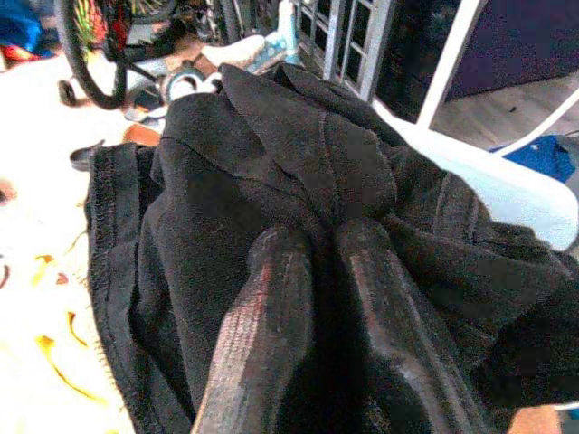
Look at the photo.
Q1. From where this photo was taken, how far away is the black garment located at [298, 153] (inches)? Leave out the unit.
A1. 4.3

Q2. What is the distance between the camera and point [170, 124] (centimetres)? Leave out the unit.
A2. 12.9

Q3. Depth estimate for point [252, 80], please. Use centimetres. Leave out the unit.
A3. 13.3

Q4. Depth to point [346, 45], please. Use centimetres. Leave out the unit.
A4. 100.2

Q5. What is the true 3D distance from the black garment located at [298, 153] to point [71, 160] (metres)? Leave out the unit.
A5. 1.035

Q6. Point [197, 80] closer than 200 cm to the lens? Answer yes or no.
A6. Yes

